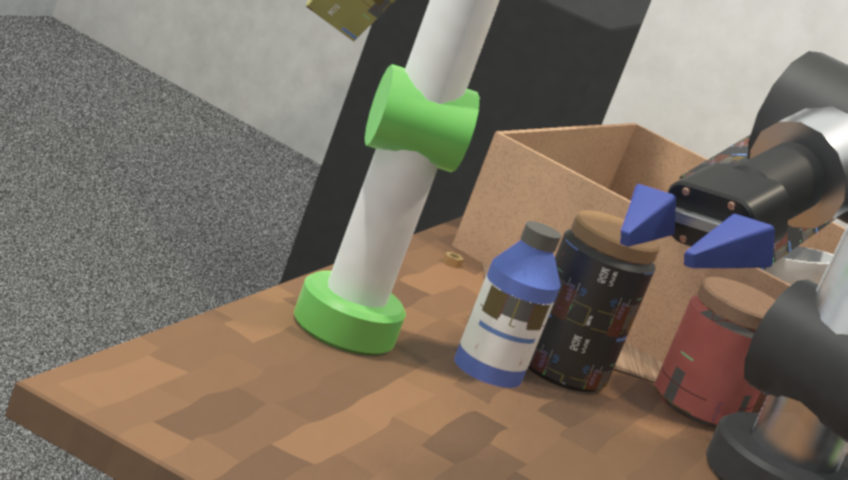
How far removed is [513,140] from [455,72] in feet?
1.181

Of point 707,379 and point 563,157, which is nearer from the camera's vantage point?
point 707,379

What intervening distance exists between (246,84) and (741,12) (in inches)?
116.88

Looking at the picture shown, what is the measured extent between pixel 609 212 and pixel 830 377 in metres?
0.339

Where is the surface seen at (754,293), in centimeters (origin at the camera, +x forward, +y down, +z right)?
(162.4, 4.6, 28.2)

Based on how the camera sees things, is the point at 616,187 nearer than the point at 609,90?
Yes

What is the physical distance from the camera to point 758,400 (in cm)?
166.8

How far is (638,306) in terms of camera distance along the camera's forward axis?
1565mm

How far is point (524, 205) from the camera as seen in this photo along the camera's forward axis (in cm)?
177.7

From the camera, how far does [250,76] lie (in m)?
5.047

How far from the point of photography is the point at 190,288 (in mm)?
3841

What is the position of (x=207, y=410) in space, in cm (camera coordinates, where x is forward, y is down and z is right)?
(129.3, 11.6, -14.7)

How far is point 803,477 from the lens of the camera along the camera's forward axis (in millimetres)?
1472

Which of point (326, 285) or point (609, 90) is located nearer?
point (326, 285)

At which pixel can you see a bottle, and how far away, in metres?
[511,309], 1.501 metres

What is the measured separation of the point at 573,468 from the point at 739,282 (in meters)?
0.302

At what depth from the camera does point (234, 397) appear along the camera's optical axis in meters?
1.327

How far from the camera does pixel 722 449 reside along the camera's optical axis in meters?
1.503
